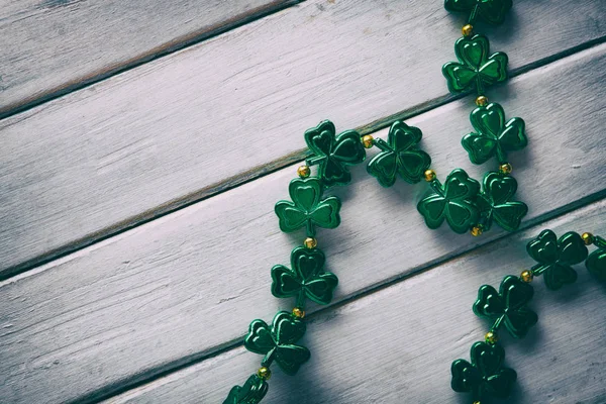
From where this photo was taken, how far away is the shiny green plastic bead @ (304, 278)? 26.2 cm
From where this photo was taken, how far away is the spot at pixel (20, 56)? 26.6 cm
From where this photo was taken, how far away is the green clover bead @ (279, 341)? 26.0 cm
From where this photo was taken, how far away is the shamrock-shaped bead @ (333, 153)? 25.9 cm
From where this photo was taken, how far away is the spot at pixel (206, 103)? 26.7 cm
